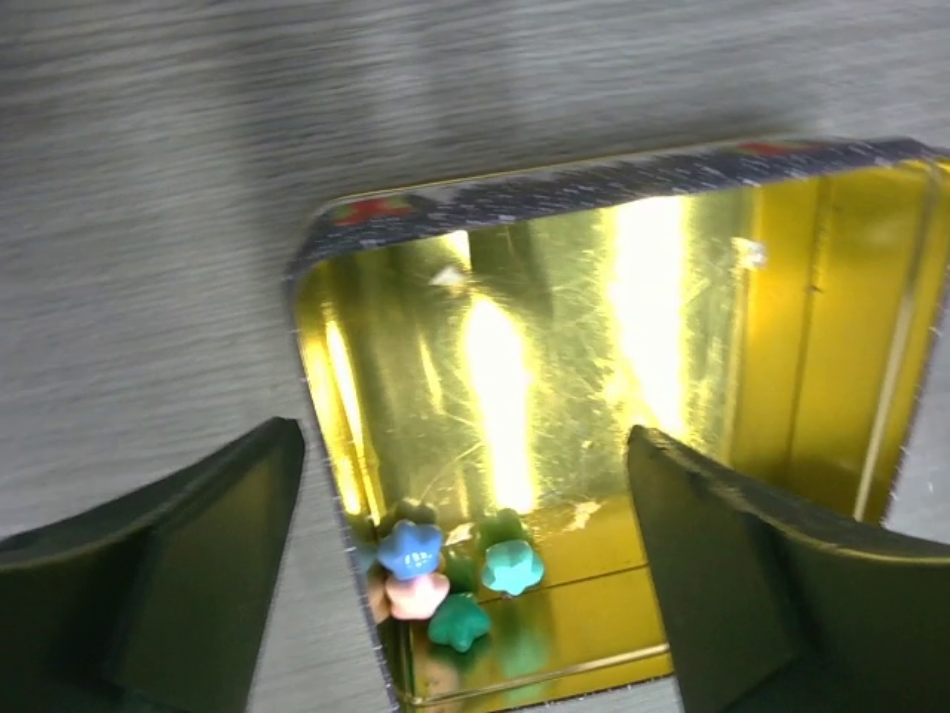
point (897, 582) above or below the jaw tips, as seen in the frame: below
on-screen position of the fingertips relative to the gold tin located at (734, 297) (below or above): below
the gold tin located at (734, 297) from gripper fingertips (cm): 11.7
